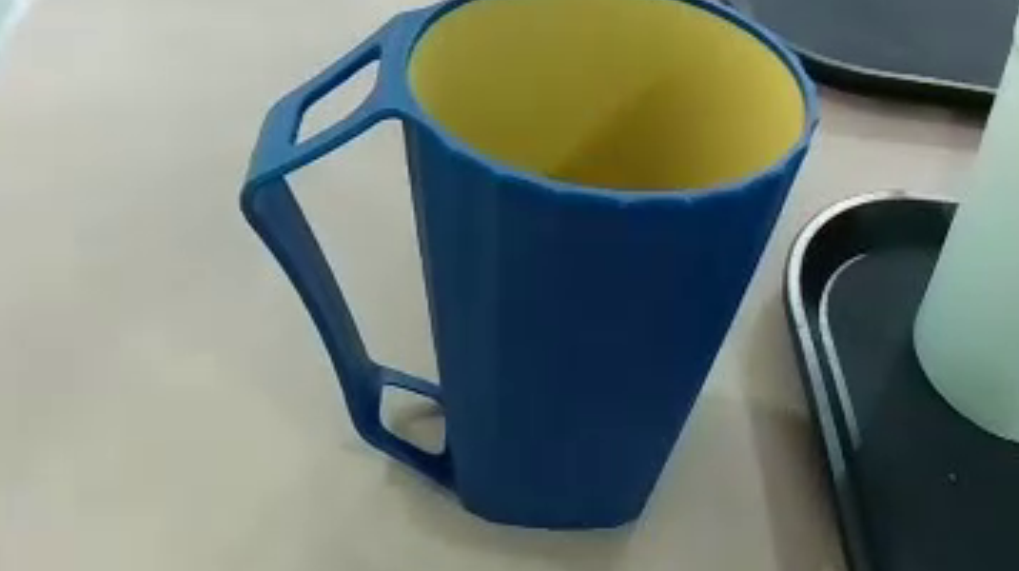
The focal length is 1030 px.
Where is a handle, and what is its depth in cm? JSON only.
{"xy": [266, 198], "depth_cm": 19.6}
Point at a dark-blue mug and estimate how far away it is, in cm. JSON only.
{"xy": [609, 132], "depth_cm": 23.3}
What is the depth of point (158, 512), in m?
0.254
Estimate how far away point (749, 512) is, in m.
0.263
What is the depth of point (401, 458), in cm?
25.6
